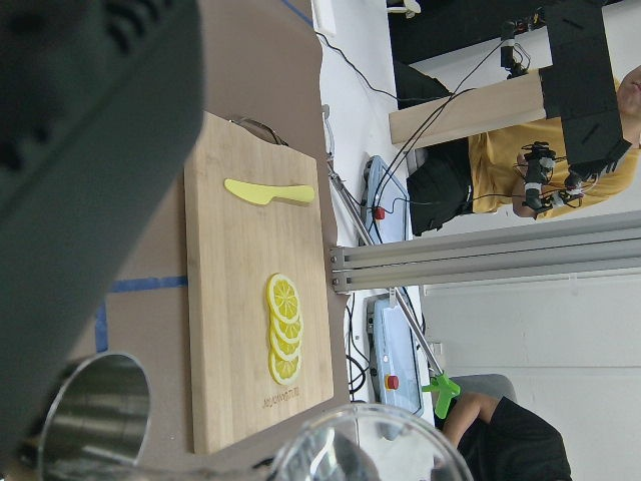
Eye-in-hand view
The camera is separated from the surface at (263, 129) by 58.1 cm.
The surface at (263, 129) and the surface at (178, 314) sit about 26.4 cm from each other.
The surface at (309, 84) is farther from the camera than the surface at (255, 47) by 11.3 cm.
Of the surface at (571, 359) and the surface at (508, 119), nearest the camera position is the surface at (508, 119).
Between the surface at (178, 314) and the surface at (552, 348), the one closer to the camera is the surface at (178, 314).
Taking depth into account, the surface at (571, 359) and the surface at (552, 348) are 9.4 cm apart.
